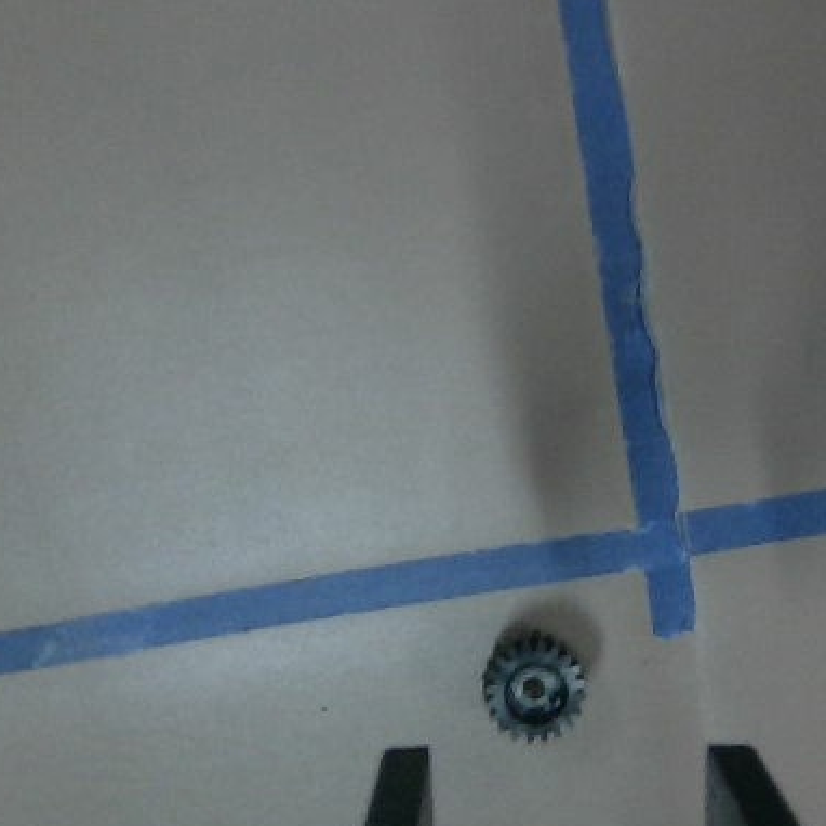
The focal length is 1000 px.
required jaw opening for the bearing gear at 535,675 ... 2 centimetres
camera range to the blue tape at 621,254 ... 20 centimetres
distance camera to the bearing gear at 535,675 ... 22 centimetres
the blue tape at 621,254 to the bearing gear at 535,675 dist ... 9 centimetres
